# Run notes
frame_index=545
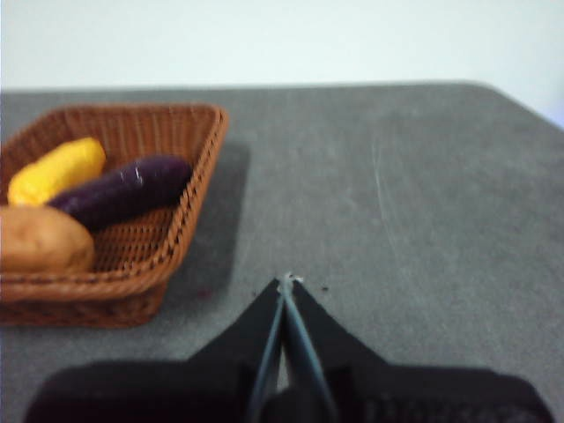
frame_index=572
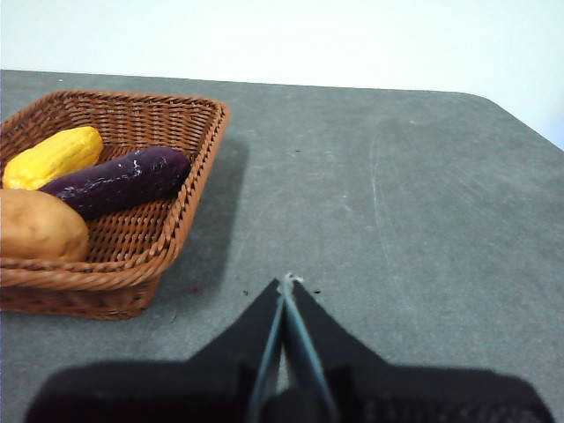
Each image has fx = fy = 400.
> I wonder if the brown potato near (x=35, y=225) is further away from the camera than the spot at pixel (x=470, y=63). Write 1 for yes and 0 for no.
0
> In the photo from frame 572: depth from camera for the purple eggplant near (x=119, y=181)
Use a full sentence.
The purple eggplant near (x=119, y=181) lies at roughly 31.7 centimetres from the camera.
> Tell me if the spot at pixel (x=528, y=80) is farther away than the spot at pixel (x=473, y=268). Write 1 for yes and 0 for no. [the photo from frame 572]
1
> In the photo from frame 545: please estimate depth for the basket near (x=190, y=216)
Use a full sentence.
The basket near (x=190, y=216) lies at roughly 26.4 centimetres from the camera.
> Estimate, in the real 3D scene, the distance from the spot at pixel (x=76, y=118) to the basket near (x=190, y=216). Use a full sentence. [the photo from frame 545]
The distance from the spot at pixel (x=76, y=118) to the basket near (x=190, y=216) is 24.9 centimetres.
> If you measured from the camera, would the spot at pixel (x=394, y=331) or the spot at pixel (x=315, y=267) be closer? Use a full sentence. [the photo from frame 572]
From the camera's viewpoint, the closer of the spot at pixel (x=394, y=331) and the spot at pixel (x=315, y=267) is the spot at pixel (x=394, y=331).
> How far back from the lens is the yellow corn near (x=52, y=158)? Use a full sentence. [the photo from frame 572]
By my estimate, the yellow corn near (x=52, y=158) is 33.0 centimetres from the camera.
